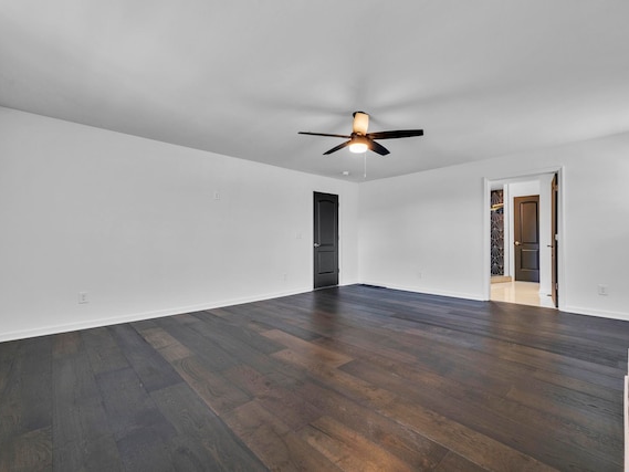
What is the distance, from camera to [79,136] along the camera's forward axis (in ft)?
12.0

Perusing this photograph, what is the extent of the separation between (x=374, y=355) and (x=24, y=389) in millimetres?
2711

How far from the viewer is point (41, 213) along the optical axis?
3.44m

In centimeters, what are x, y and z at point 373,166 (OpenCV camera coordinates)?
(107, -127, 546)

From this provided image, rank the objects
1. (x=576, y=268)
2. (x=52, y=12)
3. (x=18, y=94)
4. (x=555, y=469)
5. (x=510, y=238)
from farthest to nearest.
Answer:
(x=510, y=238) > (x=576, y=268) > (x=18, y=94) > (x=52, y=12) > (x=555, y=469)

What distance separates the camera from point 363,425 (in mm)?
1759

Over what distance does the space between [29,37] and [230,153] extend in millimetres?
2750

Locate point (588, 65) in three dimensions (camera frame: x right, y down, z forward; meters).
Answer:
(2.14, -1.33, 2.30)

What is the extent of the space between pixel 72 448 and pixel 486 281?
5445 millimetres

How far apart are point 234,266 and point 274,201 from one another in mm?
1414

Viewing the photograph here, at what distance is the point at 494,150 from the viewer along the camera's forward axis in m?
4.50

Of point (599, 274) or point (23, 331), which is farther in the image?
point (599, 274)

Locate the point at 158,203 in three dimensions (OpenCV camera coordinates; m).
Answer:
(-2.16, -0.44, 4.24)

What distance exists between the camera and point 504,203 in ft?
25.5

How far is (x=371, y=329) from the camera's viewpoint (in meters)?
3.53

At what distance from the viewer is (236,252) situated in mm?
5038

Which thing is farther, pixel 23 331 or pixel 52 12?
pixel 23 331

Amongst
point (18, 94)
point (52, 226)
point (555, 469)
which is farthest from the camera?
point (52, 226)

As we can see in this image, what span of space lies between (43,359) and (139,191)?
216cm

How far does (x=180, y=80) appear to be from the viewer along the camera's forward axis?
8.63 ft

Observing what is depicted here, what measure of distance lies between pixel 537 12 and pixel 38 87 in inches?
157

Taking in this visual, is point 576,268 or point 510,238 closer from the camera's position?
point 576,268

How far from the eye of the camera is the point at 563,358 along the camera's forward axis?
262 centimetres
